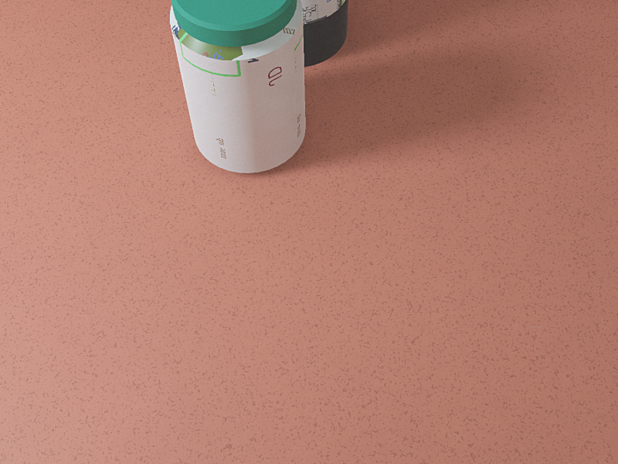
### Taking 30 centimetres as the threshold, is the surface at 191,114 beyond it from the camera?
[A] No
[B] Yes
B

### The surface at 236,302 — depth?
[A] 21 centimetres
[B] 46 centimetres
B

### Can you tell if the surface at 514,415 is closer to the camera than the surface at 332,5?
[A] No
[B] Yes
B

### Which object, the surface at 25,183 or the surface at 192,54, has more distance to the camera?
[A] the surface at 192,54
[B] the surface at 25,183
B

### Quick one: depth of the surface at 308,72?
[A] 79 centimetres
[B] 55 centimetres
B

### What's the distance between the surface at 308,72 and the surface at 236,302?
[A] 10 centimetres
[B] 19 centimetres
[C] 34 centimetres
B

